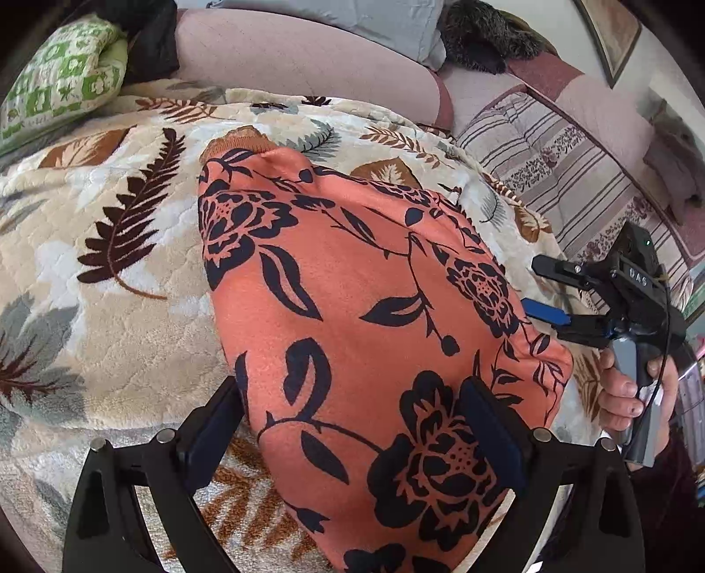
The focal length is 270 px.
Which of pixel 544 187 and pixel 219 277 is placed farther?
pixel 544 187

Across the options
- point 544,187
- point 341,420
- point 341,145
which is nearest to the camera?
point 341,420

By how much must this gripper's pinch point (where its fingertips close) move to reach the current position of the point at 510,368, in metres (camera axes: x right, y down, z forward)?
(0.102, 0.008, 0.017)

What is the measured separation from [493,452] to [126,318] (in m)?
0.184

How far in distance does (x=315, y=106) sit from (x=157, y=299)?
43.0 cm

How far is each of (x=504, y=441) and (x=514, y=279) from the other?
0.303 meters

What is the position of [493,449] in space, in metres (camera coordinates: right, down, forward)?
(0.049, 0.051, 0.073)

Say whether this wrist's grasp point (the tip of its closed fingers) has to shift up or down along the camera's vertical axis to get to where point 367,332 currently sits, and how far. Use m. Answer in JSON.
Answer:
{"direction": "up", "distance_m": 0.023}

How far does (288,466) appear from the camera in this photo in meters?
0.075

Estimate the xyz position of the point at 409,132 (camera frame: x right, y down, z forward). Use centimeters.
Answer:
(13.0, -37.9, 50.7)

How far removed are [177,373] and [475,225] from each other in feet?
1.303

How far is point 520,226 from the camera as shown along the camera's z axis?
468 mm

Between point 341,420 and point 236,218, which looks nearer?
point 341,420

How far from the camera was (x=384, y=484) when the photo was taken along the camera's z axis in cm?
7.5

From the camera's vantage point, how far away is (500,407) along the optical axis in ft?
0.268

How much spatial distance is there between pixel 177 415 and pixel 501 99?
3.059 ft

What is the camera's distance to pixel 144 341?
111mm

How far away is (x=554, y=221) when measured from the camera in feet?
1.603

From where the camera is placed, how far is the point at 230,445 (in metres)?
0.102

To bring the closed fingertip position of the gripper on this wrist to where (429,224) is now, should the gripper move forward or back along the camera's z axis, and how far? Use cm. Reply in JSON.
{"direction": "forward", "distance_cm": 6.5}

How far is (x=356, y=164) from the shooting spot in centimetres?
32.0

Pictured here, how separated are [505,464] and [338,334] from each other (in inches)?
2.95

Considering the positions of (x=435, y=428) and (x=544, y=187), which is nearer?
(x=435, y=428)

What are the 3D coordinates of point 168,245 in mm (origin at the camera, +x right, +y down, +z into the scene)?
(-123, -38, 149)

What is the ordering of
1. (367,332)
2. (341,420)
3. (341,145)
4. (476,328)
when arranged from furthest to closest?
(341,145)
(476,328)
(367,332)
(341,420)

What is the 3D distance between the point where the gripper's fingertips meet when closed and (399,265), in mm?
59

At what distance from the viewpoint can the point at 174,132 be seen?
212 millimetres
